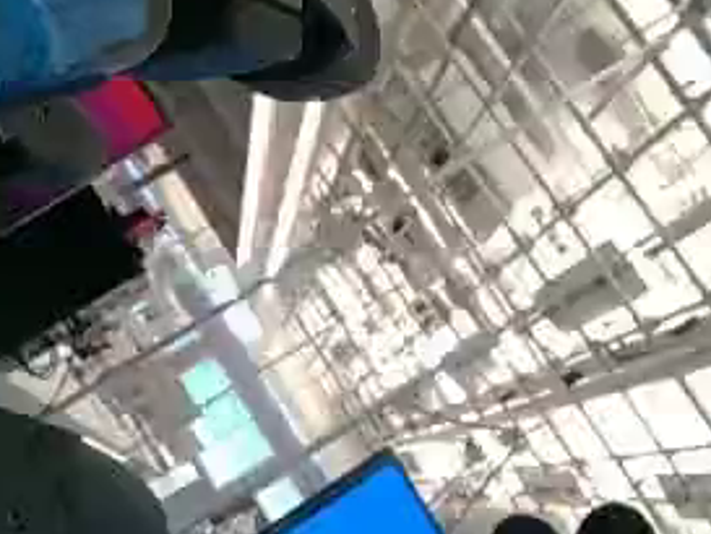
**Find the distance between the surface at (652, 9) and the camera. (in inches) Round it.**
approx. 151 in

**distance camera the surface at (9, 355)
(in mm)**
approx. 1765 mm

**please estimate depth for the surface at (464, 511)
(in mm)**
approx. 6094 mm

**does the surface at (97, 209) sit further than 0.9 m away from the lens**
yep

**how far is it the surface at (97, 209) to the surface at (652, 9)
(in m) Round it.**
approx. 2.58 m

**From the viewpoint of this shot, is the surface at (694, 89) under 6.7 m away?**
yep

